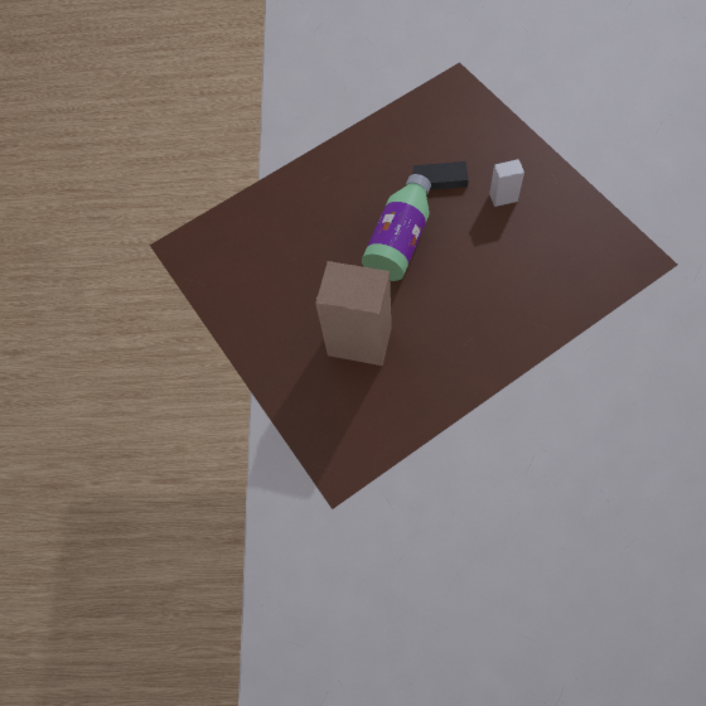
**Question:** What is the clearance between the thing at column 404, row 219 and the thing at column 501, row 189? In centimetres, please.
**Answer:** 7.5 centimeters.

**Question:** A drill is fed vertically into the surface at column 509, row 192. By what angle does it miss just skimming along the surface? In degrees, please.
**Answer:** 0°.

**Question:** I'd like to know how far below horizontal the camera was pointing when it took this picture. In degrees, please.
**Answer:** 65°.

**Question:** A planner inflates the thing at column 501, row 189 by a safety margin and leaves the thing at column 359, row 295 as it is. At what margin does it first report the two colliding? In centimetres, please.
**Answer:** 21.3 centimeters.

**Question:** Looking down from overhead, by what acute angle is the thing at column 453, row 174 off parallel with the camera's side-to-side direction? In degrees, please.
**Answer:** 3°.

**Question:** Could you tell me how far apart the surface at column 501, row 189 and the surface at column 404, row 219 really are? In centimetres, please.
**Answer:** 13.2 centimeters.

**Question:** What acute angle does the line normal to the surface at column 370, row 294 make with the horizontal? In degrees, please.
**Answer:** 90°.

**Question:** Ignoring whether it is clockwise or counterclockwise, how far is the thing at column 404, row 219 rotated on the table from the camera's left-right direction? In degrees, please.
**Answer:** 68°.

